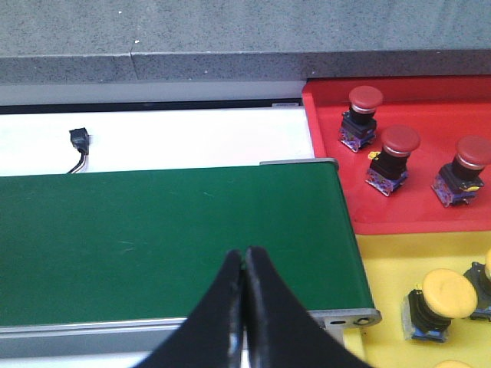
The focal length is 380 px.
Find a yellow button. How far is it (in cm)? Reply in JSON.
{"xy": [449, 294], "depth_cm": 27.9}
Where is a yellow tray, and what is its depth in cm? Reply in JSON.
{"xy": [397, 261], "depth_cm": 37.8}
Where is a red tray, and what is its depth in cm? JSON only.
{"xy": [447, 109], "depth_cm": 52.3}
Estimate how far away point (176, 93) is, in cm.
53.2
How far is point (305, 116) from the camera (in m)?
0.528
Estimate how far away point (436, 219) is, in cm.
40.8
